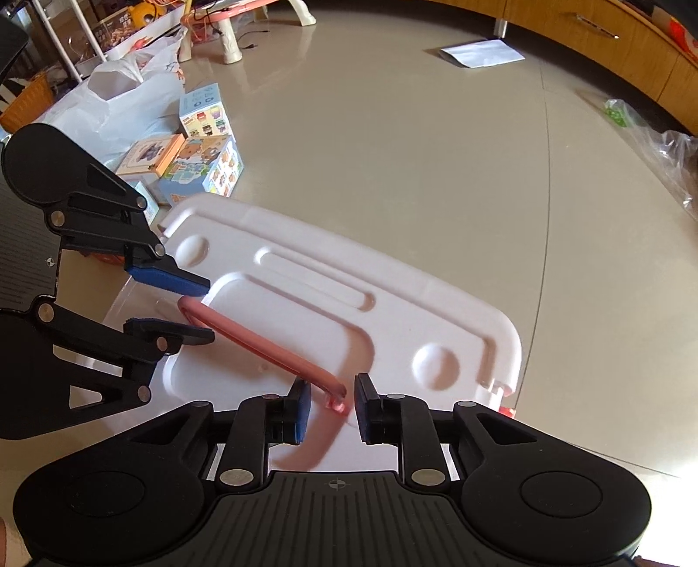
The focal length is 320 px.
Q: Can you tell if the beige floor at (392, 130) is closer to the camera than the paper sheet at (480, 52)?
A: Yes
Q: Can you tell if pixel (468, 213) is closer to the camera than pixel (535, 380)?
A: No
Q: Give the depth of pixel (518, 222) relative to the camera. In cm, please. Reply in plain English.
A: The estimated depth of pixel (518, 222) from the camera is 40.2 cm.
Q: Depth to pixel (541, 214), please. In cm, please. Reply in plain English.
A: From the lens, pixel (541, 214) is about 40.5 cm away.
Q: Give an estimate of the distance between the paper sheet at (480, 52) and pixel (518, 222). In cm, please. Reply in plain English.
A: Straight-line distance, the paper sheet at (480, 52) to pixel (518, 222): 61.6 cm.
